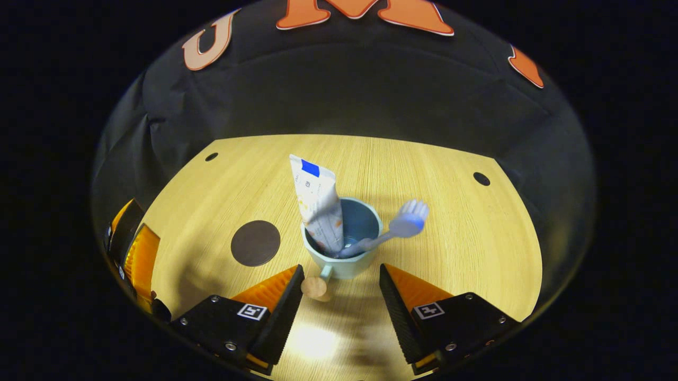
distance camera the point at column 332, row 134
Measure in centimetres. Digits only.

49.8

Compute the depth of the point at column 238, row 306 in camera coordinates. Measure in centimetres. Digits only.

6.2

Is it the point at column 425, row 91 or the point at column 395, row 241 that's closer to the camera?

point at column 395, row 241

